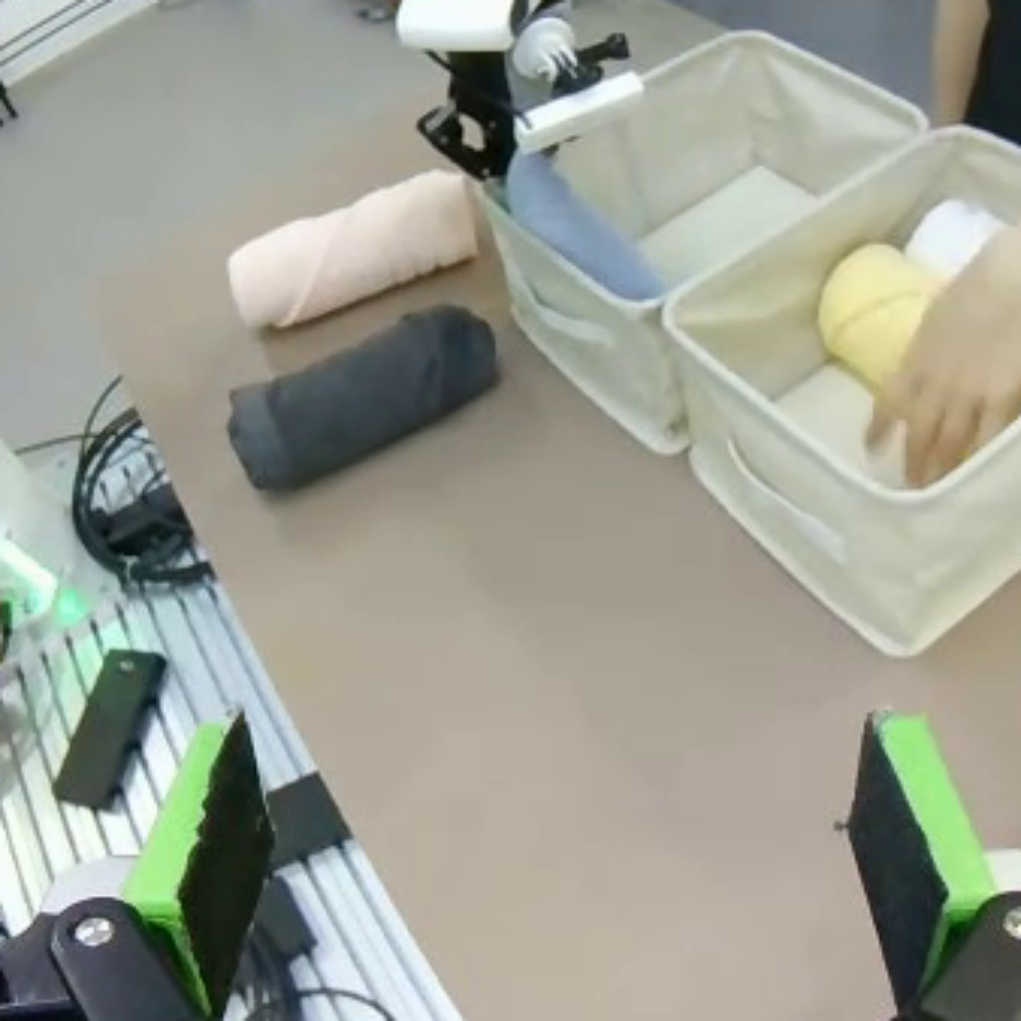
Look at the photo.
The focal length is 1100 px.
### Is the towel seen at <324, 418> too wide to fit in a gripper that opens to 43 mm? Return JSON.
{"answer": true}

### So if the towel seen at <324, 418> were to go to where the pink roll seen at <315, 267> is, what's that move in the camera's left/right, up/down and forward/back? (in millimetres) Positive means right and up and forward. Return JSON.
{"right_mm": -34, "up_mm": 131, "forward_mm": 126}

